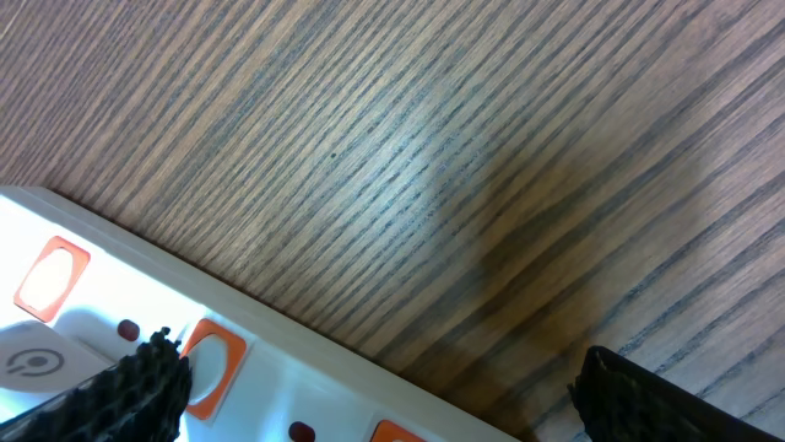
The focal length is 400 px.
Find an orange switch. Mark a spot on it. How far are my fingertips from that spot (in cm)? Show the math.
Where the fingertips would meet: at (388, 365), depth ≈ 9.5 cm
Orange switch: at (61, 263), depth ≈ 11.2 cm
Ahead = object depth - fingertip depth = 11.2 - 9.5 = 1.7 cm
Right of the fingertips ≈ -9.3 cm
Down from the fingertips ≈ -2.2 cm
Straight-line distance = √(ahead² + right² + down²) = √(1.7² + (-9.3)² + (-2.2)²) = 9.7 cm
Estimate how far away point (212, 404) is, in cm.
10.0
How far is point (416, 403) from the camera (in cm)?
10.1
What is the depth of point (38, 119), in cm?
13.9
